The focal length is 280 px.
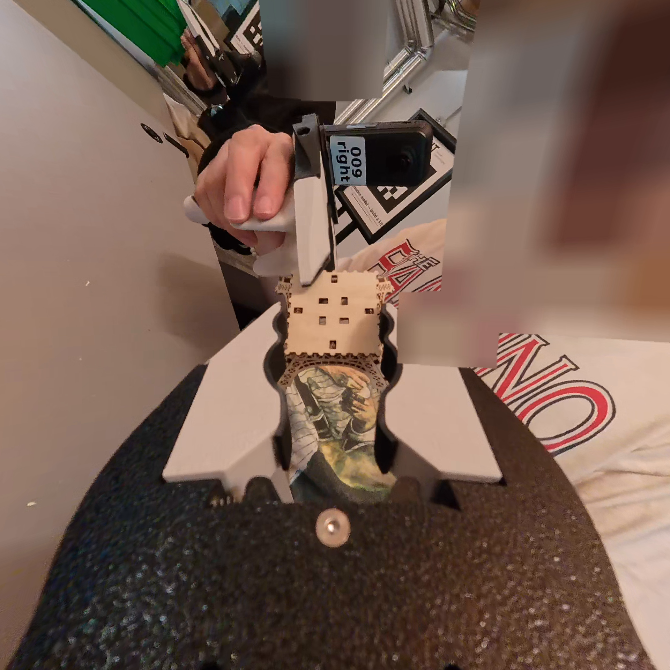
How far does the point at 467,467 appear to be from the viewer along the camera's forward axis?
6.4cm

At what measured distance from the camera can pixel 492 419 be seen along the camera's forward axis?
0.247ft

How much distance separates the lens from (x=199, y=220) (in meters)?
0.240

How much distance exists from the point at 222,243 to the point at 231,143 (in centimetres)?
22.8

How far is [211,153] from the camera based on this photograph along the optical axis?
46.4 centimetres

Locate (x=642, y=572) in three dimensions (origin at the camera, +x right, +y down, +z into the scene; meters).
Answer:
(0.234, 0.180, 0.214)

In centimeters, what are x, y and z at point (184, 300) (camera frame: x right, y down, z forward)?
(-15.7, -3.6, 29.2)

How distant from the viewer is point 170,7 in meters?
0.617

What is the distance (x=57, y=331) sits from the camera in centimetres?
18.0

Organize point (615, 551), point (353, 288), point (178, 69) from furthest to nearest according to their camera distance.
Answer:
point (178, 69) → point (615, 551) → point (353, 288)

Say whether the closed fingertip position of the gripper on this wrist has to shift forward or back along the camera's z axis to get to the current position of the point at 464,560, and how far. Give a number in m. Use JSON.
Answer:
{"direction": "back", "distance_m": 0.107}

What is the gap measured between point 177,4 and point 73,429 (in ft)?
3.084

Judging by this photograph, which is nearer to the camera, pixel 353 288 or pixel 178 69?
pixel 353 288

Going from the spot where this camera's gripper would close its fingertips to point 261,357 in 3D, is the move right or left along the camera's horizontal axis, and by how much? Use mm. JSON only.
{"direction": "left", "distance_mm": 25}

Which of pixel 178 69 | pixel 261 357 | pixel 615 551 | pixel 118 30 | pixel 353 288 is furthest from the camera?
pixel 178 69

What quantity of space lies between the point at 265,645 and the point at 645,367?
1.162ft

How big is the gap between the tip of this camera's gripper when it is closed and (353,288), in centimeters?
1.5

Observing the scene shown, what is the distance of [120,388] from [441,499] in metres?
0.212

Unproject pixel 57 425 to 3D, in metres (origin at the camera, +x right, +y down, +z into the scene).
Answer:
(-0.151, 0.049, 0.153)

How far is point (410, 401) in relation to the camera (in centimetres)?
8.0

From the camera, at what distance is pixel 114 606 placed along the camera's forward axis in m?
0.041

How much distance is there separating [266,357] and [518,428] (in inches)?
3.03

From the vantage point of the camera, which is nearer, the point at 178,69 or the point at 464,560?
the point at 464,560

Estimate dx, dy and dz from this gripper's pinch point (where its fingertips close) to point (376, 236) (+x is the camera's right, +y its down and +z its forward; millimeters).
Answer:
(116, -258, 628)

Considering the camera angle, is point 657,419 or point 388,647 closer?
point 388,647

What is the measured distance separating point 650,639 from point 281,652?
0.347 meters

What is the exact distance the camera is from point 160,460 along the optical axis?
0.064 m
